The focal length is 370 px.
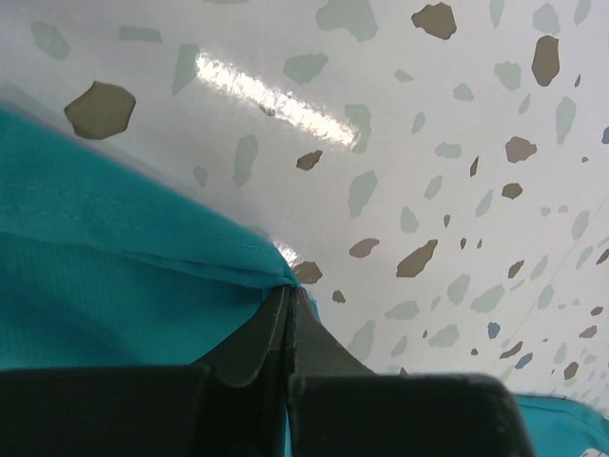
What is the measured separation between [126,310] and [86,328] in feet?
0.047

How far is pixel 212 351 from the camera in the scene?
0.271 feet

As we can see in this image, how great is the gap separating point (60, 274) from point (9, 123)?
0.155 ft

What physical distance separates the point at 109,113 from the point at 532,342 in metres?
0.275

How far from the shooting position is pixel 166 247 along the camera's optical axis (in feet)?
0.402

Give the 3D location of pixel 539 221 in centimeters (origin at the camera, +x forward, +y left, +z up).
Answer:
(19.8, -12.3, 0.6)

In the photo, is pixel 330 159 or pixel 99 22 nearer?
pixel 99 22

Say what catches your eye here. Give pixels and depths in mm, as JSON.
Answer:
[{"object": "teal cloth", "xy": [257, 271], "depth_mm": 138}]

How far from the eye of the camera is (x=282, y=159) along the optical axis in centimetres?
13.0

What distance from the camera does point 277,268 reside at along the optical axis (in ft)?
0.461

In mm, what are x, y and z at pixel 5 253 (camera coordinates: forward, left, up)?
(109, 91, -7)

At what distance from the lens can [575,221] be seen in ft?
0.692

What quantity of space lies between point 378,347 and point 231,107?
0.450ft

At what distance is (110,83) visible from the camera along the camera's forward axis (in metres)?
0.103

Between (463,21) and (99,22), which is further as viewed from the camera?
(463,21)

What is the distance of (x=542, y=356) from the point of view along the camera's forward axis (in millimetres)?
263

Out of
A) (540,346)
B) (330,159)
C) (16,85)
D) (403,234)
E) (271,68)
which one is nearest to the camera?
(16,85)

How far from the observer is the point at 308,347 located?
0.084 m
